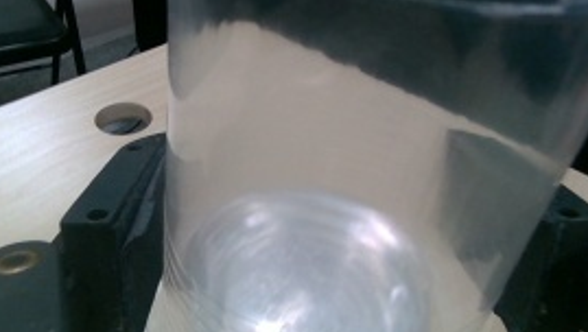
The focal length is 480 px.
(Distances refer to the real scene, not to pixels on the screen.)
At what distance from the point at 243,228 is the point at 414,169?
0.084 feet

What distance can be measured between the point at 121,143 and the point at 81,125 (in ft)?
0.143

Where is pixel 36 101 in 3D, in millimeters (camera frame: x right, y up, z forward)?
(-236, 59, 416)

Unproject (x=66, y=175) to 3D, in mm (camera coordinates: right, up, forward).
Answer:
(-174, -8, 353)

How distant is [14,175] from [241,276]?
0.339m

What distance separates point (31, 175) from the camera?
0.347 meters

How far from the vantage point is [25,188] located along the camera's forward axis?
1.104ft

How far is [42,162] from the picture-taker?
35.9 cm

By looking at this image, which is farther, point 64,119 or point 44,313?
point 64,119

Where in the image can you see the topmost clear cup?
(370,92)

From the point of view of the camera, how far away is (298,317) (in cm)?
7.4

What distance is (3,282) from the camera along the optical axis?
60 millimetres

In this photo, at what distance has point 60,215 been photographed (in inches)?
12.79

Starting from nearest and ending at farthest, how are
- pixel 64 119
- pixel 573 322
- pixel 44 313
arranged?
pixel 44 313 < pixel 573 322 < pixel 64 119

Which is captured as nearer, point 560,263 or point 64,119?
point 560,263

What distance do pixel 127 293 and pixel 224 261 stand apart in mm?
16

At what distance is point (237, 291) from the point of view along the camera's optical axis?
0.075 meters

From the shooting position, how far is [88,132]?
39.5 centimetres
